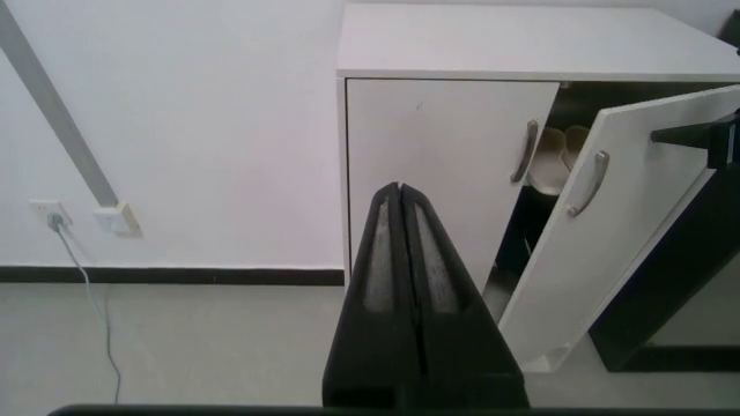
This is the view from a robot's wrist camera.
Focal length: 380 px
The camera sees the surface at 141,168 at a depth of 89 centimetres.
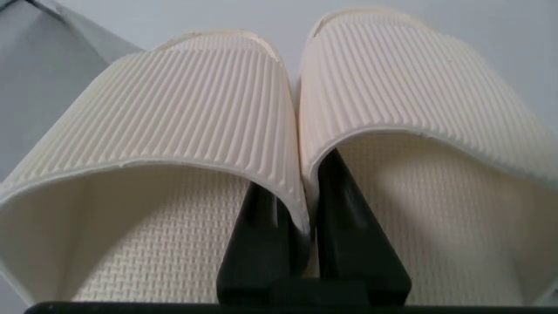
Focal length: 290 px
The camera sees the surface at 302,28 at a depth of 32 centimetres.
